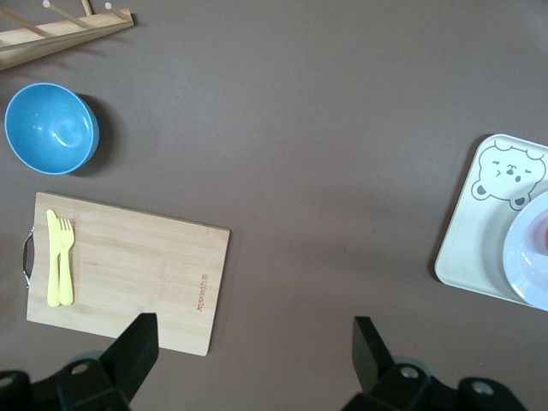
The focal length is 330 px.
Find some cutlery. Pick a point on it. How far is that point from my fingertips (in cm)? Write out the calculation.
Where the fingertips would meet: pixel (255, 334), depth: about 16.4 cm
Cutlery: pixel (65, 233), depth: about 55.2 cm
Forward = object depth - fingertip depth = 55.2 - 16.4 = 38.8 cm
Right of the fingertips: about -34.4 cm
Down from the fingertips: about -2.2 cm
Straight-line distance = sqrt(forward^2 + right^2 + down^2) = sqrt(38.8^2 + (-34.4)^2 + (-2.2)^2) = 51.9 cm
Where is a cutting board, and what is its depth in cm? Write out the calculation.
Location: (138, 261)
Opposite edges: (34, 255), (218, 293)
Size in pixels = sqrt((218 - 34)^2 + (293 - 255)^2) = 188 px
Real size: about 32.1 cm
Distance from the camera = focal length * real size / size in pixels = 330 * 32.1 / 188 = 56.3 cm
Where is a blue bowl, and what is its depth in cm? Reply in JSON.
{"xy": [52, 128], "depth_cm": 52.3}
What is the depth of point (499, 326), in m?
0.591
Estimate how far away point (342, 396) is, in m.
0.613
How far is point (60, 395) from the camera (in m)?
0.093
